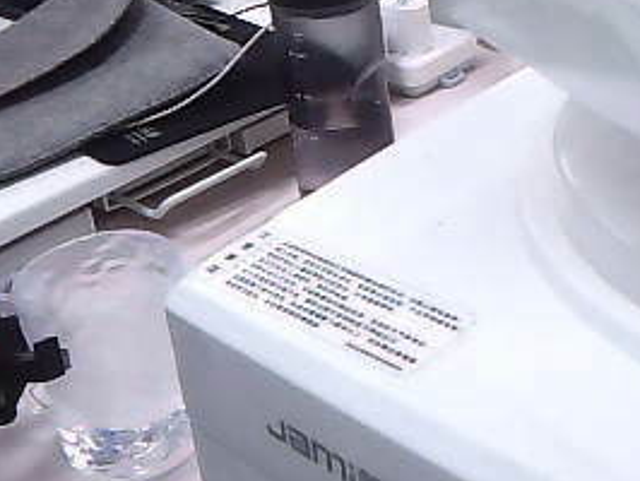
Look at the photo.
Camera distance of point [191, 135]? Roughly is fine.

about 75 centimetres

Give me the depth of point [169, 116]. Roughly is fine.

about 77 centimetres

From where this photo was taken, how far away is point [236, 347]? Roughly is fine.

about 29 centimetres

